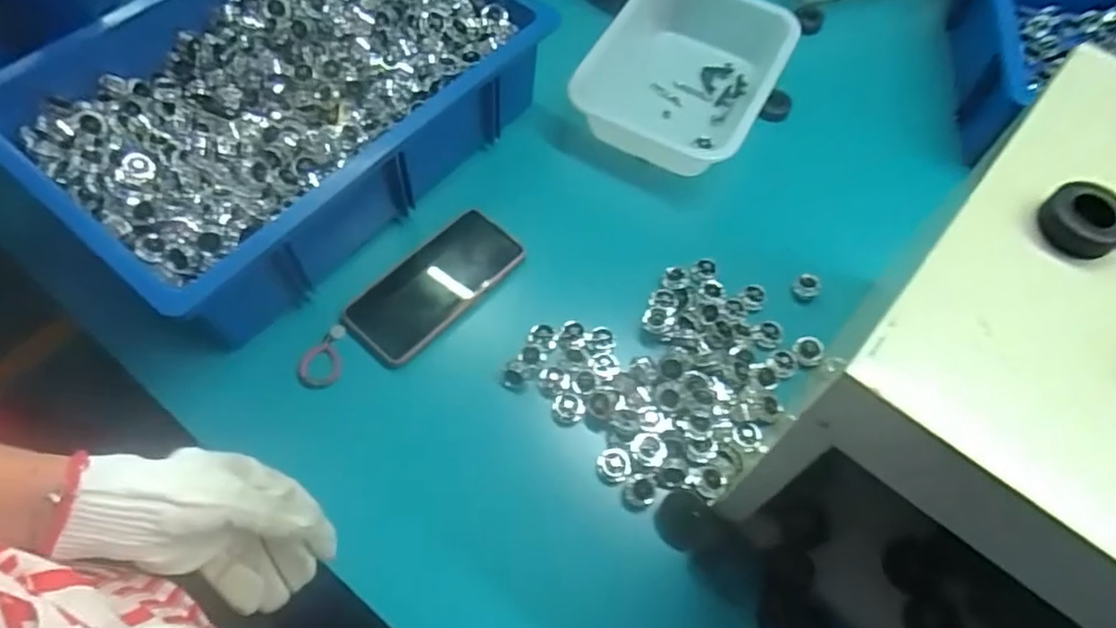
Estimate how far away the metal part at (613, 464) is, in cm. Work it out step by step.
Opposite edges: (613, 448), (613, 485)
Real size across the view ≈ 3.1 cm
Size in pixels = 485 - 448 = 37 px
Focal length ≈ 660 px
Depth = focal length · real size / size in pixels = 660 · 3.1 / 37 = 55.3 cm
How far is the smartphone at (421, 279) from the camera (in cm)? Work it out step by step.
Opposite edges: (363, 346), (500, 227)
Real size across the view ≈ 16.8 cm
Size in pixels = √((500 - 363)² + (346 - 227)²) = 181 px
Depth = focal length · real size / size in pixels = 660 · 16.8 / 181 = 61.3 cm
